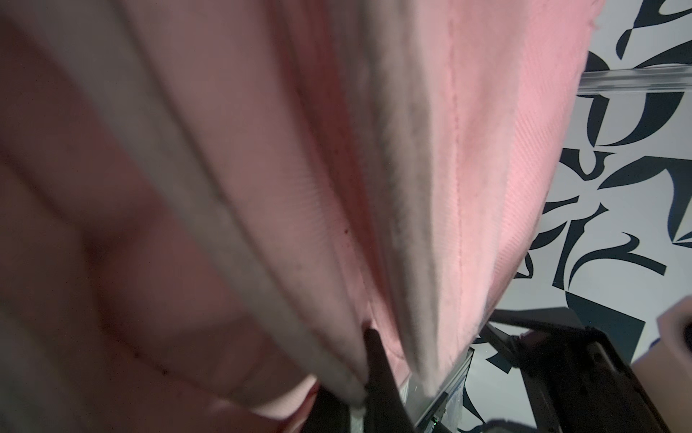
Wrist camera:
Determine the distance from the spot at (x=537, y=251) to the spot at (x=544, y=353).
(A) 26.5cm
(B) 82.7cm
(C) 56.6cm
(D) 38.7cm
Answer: C
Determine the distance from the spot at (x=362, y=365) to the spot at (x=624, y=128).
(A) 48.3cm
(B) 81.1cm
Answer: B
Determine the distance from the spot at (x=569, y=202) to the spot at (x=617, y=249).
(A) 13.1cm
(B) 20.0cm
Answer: A
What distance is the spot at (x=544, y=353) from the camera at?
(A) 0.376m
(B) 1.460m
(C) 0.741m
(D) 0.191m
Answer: D
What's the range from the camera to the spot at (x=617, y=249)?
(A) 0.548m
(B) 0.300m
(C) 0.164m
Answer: A
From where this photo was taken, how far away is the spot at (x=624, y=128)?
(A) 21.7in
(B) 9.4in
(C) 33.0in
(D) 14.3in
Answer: A
